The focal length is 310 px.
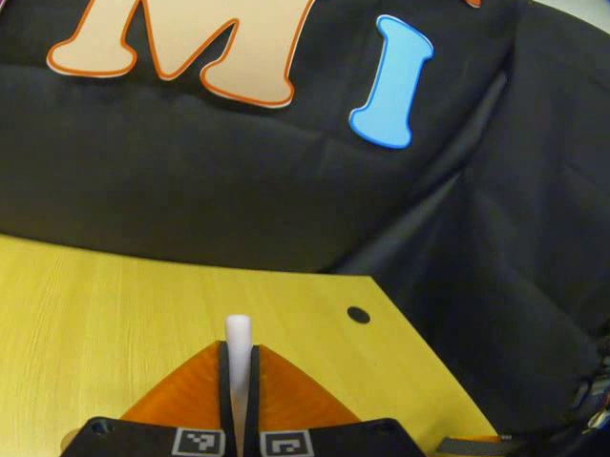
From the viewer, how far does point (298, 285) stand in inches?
25.00

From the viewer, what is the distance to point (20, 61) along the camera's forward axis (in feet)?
0.635

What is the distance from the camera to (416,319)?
0.846 m

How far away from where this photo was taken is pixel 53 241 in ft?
1.262

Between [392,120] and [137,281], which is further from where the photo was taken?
[392,120]

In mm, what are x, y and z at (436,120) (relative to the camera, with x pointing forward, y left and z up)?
(590, -301, 259)

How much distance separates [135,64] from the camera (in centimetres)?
28.7

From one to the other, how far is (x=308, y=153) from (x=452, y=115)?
38.9 cm

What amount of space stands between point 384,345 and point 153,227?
1.686 ft

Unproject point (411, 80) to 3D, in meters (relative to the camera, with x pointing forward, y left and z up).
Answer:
(0.498, -0.220, 0.312)

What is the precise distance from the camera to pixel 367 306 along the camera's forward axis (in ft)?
2.191

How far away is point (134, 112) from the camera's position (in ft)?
1.072

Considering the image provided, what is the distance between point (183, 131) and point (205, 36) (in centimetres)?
15.5

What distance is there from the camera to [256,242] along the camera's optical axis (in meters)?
0.569

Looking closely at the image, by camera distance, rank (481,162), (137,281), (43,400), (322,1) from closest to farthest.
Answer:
(43,400) → (322,1) → (137,281) → (481,162)

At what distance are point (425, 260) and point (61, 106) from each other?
36.42 inches

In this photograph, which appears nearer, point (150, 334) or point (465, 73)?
point (150, 334)

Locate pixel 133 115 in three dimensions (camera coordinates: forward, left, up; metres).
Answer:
(0.329, 0.220, 0.170)

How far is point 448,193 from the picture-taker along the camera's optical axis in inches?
30.16

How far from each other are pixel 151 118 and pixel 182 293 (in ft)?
1.045

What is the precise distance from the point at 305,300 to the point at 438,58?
2.064 feet

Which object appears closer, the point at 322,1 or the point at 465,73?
the point at 322,1

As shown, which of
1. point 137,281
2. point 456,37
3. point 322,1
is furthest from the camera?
point 456,37
